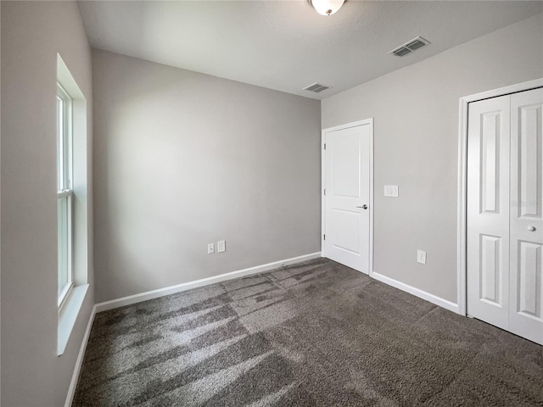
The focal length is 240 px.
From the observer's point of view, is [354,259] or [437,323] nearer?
[437,323]

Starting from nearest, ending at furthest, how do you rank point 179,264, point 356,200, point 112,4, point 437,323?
1. point 112,4
2. point 437,323
3. point 179,264
4. point 356,200

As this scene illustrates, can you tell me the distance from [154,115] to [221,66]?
0.89m

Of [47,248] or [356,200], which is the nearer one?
[47,248]

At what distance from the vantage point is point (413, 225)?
267 centimetres

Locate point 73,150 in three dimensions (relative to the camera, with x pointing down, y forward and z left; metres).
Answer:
(-0.42, 1.94, 1.57)

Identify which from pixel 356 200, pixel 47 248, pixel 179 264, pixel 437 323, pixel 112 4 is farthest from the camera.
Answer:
pixel 356 200

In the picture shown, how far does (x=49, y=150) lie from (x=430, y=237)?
309 cm

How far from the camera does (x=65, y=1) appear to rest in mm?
1425

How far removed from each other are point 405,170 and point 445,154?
406 mm

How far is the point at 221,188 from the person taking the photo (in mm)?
2969

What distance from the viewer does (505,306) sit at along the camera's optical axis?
80.0 inches

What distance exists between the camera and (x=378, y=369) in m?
1.63

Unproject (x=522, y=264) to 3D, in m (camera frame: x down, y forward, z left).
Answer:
(0.49, 1.95, -2.00)

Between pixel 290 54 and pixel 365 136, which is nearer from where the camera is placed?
pixel 290 54

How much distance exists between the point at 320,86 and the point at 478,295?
2830mm

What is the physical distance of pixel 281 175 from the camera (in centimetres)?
345

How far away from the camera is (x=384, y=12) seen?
1.79 meters

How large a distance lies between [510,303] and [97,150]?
3.84 metres

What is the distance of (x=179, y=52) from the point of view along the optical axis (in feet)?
7.63

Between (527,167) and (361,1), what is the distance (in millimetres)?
1772

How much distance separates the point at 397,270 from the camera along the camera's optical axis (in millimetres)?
2840

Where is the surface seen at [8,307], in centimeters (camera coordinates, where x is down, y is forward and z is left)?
(33, 78, 84)
